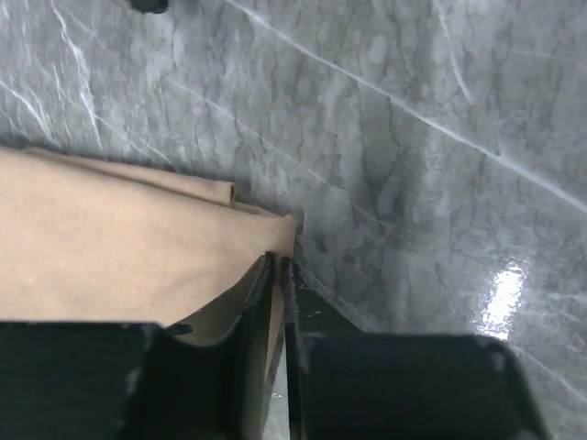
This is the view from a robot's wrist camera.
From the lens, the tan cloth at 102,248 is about 16.4 centimetres away.
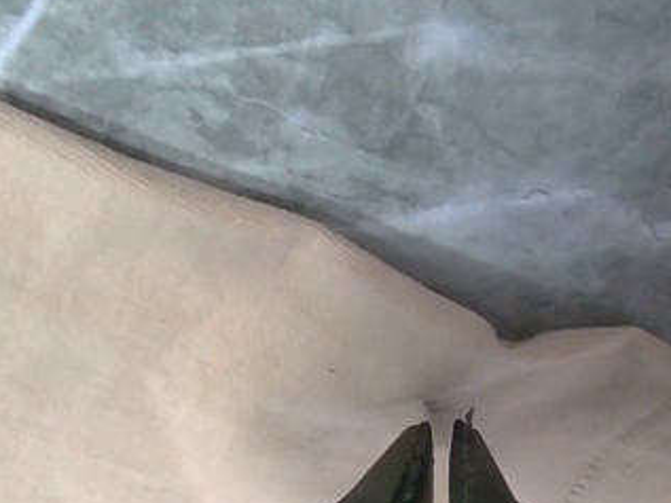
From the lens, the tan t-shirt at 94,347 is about 14.3 centimetres away.
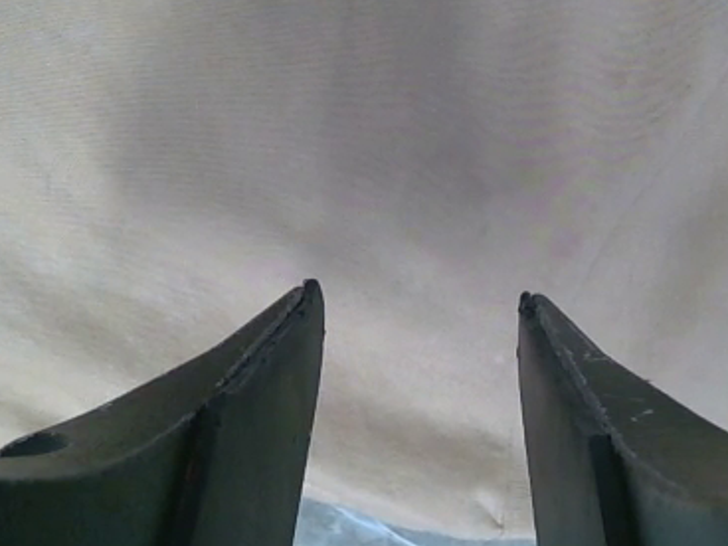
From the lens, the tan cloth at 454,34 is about 15.7 centimetres away.
